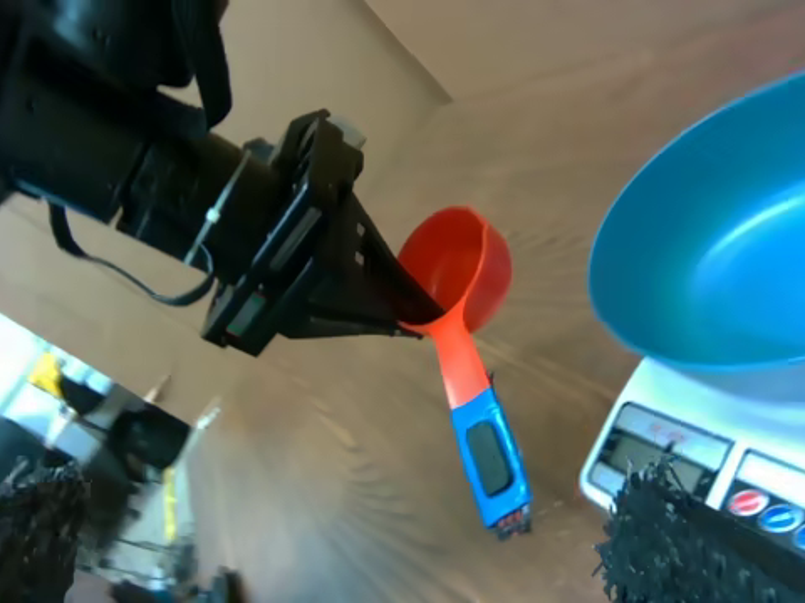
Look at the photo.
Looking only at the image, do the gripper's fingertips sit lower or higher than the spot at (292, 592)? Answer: Higher.
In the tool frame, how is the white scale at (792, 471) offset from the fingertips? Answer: 7.9 inches right; 4.1 inches down; 4.9 inches forward.
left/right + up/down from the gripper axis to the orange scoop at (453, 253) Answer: 1.9 inches right; 0.9 inches down.
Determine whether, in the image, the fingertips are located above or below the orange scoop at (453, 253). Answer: Below.
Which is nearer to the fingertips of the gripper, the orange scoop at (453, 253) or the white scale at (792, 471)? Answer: The orange scoop.
